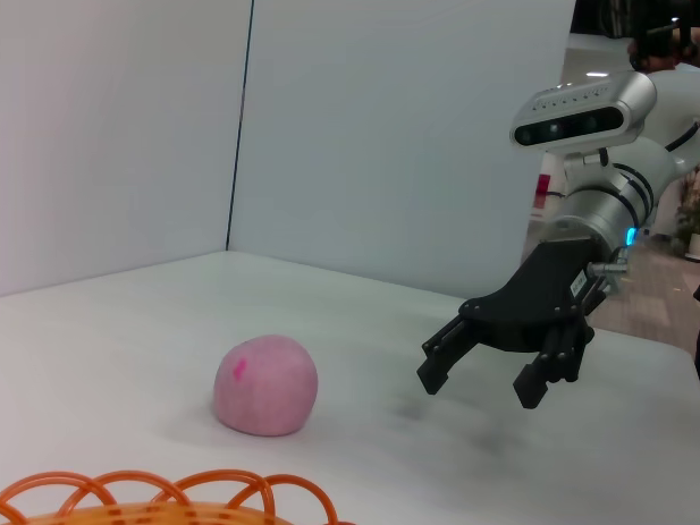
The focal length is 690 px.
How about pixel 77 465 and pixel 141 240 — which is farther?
pixel 141 240

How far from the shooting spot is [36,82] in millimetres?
561

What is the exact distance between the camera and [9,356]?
453mm

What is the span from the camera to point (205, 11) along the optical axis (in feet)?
2.427

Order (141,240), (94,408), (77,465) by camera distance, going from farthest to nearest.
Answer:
(141,240) > (94,408) > (77,465)

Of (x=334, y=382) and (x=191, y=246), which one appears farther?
(x=191, y=246)

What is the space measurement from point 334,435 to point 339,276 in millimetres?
428

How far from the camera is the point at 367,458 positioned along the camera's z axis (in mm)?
378

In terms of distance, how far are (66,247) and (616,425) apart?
0.478 m

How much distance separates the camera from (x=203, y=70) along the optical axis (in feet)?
2.478

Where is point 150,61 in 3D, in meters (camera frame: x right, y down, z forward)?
(-0.195, -0.196, 0.677)

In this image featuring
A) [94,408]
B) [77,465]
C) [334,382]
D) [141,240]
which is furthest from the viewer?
[141,240]

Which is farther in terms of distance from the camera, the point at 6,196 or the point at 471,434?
the point at 6,196

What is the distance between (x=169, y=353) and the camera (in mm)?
496

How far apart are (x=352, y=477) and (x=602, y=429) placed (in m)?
0.198

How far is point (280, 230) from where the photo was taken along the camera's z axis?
0.852 meters

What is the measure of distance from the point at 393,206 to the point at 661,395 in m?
0.369

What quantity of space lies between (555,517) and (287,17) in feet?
2.094

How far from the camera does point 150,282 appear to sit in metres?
0.674

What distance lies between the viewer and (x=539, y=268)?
42.9 centimetres

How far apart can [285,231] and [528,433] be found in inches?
18.71

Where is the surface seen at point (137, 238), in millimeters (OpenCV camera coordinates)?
(-218, -24, 709)

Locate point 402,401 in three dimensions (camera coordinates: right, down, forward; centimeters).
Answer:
(3.5, 9.3, 46.2)
